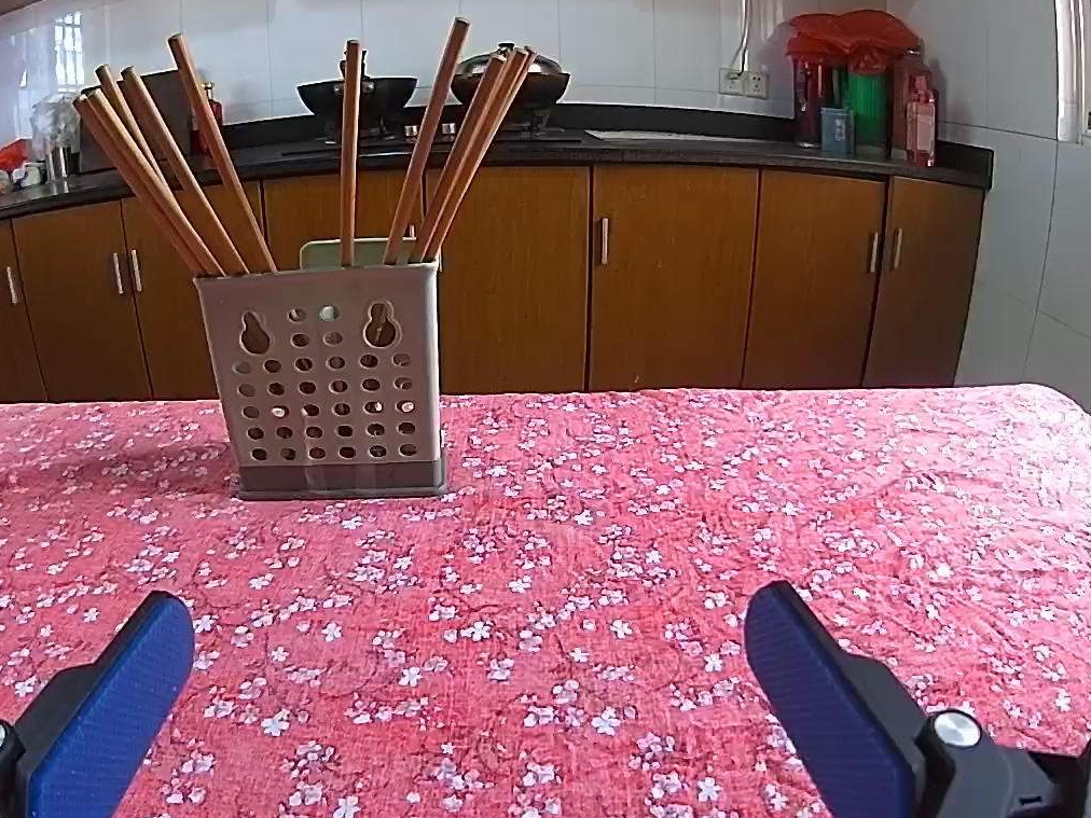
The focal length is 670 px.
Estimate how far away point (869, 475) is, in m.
0.39
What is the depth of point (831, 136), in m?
1.59
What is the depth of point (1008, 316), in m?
1.33
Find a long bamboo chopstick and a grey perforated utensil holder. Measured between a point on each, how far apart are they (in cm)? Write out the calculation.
Long bamboo chopstick: pixel (104, 122), depth ≈ 25.2 cm
Grey perforated utensil holder: pixel (325, 360), depth ≈ 35.0 cm
Offset across the image ≈ 13.9 cm
Depth offset = 35.0 − 25.2 = 9.8 cm
Total distance = √(offset across the image² + depth offset²) = √(13.9² + 9.8²) = 17.0 cm
